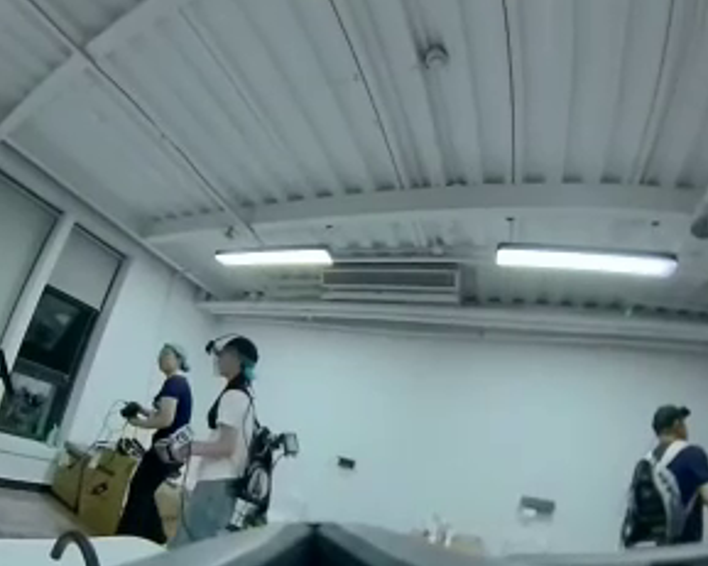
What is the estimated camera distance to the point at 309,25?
1.593 m

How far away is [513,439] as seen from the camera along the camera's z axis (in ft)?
9.365

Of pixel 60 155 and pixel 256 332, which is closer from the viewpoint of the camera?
pixel 60 155

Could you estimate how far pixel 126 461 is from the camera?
84.71 inches

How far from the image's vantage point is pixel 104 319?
10.130 feet

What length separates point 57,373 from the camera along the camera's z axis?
8.859 feet

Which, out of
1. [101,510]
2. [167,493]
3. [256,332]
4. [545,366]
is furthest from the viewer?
[256,332]

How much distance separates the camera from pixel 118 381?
311.6 centimetres

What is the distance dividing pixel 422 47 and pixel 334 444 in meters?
3.151

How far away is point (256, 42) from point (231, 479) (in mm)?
2130

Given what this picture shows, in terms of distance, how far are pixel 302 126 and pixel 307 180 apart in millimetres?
470

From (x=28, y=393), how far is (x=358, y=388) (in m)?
3.139

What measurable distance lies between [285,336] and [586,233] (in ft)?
9.968

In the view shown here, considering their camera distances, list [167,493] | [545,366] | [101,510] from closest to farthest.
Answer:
[101,510] < [167,493] < [545,366]

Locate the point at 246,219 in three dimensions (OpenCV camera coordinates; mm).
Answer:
(-835, -517, 2820)

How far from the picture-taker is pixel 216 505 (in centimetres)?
140.0

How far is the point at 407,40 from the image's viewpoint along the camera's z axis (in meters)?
1.598

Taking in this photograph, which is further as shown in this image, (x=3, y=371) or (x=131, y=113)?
(x=131, y=113)

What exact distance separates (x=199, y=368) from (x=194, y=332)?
18.25 inches

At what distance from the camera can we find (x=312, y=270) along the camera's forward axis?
3.758 metres

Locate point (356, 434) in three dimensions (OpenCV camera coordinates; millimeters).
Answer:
(46, 1420, 3266)

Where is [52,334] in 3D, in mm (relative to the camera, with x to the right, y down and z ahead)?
(-2750, 395, 2691)
